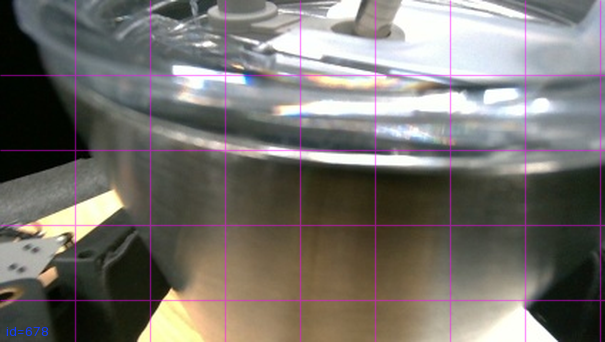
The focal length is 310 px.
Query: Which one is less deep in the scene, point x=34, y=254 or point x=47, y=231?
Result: point x=34, y=254
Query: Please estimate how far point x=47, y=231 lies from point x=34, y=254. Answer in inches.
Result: 7.2 in
